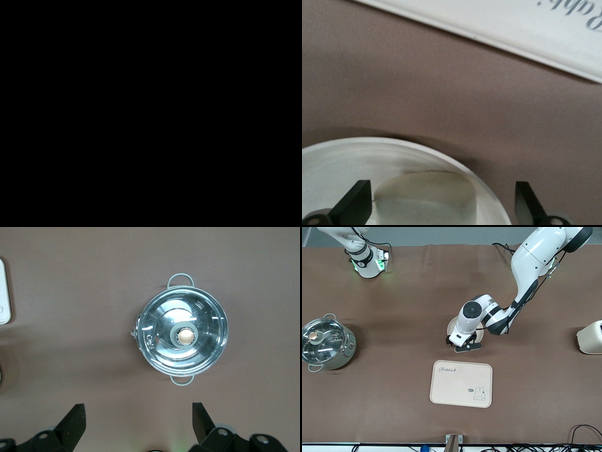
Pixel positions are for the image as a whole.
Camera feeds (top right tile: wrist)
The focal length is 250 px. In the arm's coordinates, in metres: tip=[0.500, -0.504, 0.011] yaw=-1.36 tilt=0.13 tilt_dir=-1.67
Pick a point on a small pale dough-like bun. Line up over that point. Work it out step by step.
Small pale dough-like bun: at (423, 213)
Going straight down, the gripper lands at: (443, 196)
Error right in the image ≈ -0.013 m
Error up in the image ≈ 0.001 m
Image right, in the arm's axes = (cos(yaw), sin(yaw)) = (cos(-1.36), sin(-1.36)) = (0.209, -0.978)
Image up, in the arm's axes = (-sin(yaw), cos(yaw)) = (0.978, 0.209)
Move = error right × image right + error up × image up = -0.013 × (0.209, -0.978) + 0.001 × (0.978, 0.209) = (-0.002, 0.013) m
Goal = tip + move = (0.500, -0.504) + (-0.002, 0.013) = (0.498, -0.491) m
Distance to move = √((-0.002)² + 0.013²) = 0.013 m
Lined up before moving (within 0.02 m)? 0.013 < 0.02, so yes
